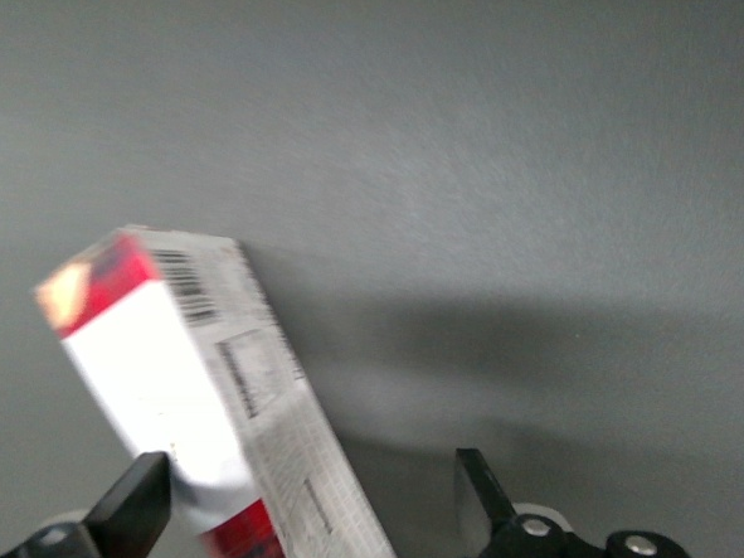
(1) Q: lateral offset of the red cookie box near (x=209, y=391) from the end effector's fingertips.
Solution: 29 mm left
